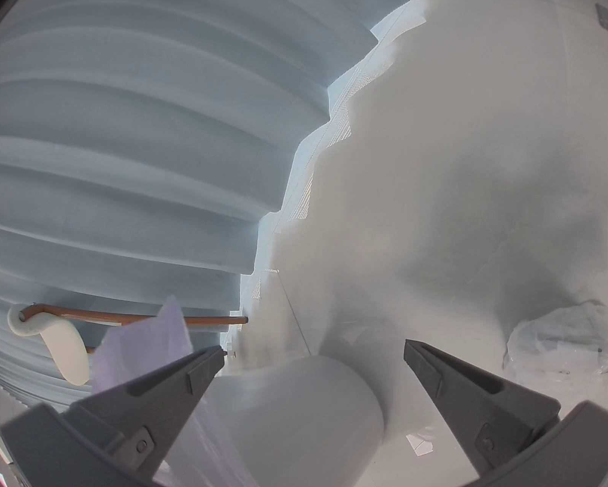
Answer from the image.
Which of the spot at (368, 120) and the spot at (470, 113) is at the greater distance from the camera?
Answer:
the spot at (368, 120)
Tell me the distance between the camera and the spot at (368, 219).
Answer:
29.9 cm
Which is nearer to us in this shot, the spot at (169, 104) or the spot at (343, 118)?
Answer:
the spot at (169, 104)
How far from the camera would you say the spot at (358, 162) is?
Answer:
34.4 cm
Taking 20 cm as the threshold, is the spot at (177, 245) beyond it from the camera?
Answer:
yep
